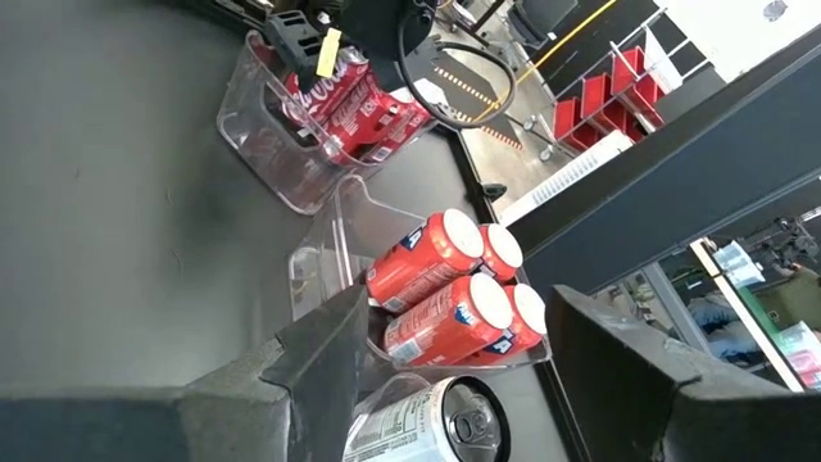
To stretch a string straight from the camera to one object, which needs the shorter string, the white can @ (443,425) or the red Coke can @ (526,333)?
The white can.
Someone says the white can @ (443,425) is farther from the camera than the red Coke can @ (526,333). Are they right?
No.
